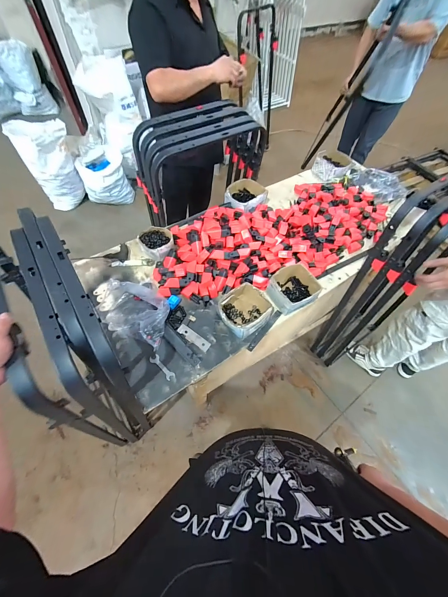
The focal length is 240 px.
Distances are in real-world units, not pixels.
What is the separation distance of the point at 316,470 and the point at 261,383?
119.8cm

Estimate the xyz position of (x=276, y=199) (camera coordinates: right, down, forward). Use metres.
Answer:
(0.264, -0.498, 1.208)

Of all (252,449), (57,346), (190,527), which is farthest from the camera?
(57,346)

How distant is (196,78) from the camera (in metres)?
0.933

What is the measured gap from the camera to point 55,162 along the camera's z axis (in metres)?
1.860

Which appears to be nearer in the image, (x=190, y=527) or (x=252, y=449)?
(x=190, y=527)

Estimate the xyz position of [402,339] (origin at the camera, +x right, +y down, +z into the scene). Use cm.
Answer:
(94.2, 21.8, 127.2)

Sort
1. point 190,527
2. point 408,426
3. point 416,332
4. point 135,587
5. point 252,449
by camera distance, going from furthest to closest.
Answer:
1. point 408,426
2. point 416,332
3. point 252,449
4. point 190,527
5. point 135,587

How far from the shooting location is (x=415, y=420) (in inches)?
62.30

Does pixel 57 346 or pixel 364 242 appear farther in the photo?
pixel 364 242

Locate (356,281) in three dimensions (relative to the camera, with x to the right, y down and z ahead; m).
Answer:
(0.576, -0.074, 1.047)

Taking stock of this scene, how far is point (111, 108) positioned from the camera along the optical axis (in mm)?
2067

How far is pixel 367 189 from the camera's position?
1339 millimetres

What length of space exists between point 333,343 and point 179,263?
1.066m

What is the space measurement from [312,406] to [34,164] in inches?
101.89

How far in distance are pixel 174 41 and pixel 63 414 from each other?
1341 millimetres

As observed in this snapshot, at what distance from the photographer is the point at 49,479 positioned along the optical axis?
1.203 metres

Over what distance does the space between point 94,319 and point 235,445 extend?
14.04 inches

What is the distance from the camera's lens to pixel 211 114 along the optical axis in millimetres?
958

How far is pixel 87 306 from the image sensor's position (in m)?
0.495

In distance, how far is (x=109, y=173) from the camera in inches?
81.88

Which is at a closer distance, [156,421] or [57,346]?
[57,346]

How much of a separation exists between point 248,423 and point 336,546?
4.139 ft
